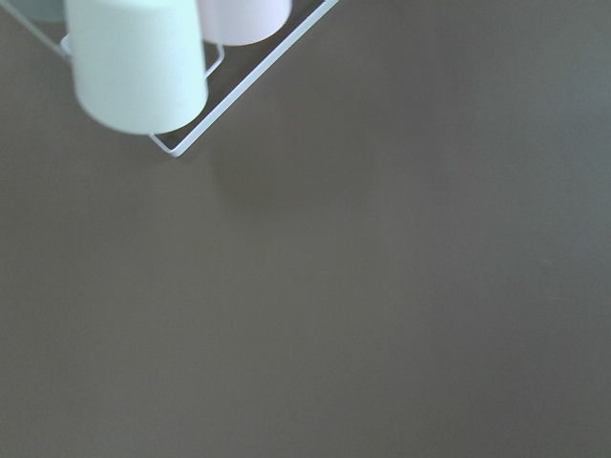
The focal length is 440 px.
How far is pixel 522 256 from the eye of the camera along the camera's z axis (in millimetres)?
338

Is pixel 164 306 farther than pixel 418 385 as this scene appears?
Yes

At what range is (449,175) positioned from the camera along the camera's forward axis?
13.83 inches

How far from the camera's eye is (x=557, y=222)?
1.108 feet

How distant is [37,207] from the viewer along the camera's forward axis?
1.269ft

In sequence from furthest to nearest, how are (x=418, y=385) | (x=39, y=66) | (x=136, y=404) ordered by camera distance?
(x=39, y=66), (x=136, y=404), (x=418, y=385)

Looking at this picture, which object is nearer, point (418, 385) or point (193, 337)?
point (418, 385)

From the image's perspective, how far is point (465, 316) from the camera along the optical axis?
33.7cm

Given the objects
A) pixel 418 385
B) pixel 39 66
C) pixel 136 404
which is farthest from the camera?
pixel 39 66

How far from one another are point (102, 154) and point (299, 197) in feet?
0.583

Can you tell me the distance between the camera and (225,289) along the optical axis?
36.0 cm

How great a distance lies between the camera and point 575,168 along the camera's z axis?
34.1cm

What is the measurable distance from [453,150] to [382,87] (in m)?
0.078

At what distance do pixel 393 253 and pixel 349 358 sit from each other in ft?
0.289

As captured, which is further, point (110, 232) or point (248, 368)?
point (110, 232)

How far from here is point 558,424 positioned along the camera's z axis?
321 millimetres

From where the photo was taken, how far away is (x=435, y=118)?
1.175 feet

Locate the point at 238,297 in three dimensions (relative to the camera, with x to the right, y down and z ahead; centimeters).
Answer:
(-5.5, 5.3, 35.8)

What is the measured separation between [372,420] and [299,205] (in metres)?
0.175

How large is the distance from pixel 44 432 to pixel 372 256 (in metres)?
0.304

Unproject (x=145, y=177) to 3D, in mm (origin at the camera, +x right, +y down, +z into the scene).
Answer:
(-137, -46, 379)

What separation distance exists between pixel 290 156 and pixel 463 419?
0.794ft

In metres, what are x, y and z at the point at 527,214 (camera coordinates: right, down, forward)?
(0.170, -0.013, 0.341)
